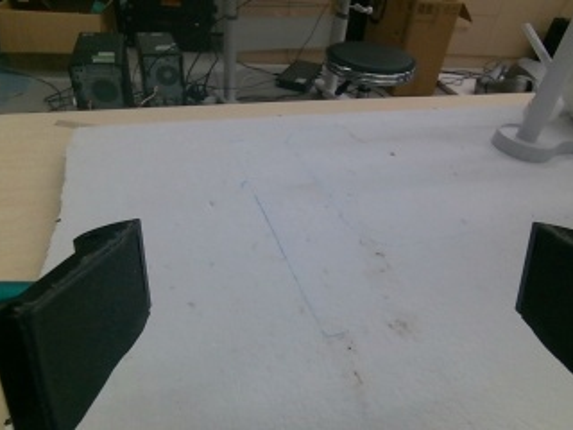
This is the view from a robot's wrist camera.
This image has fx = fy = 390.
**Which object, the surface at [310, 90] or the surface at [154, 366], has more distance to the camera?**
surface at [310, 90]

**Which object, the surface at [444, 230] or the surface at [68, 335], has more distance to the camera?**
surface at [444, 230]

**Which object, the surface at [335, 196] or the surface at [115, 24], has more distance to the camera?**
surface at [115, 24]

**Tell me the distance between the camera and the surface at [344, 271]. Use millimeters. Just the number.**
244

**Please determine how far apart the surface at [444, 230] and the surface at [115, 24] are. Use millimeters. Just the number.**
2684

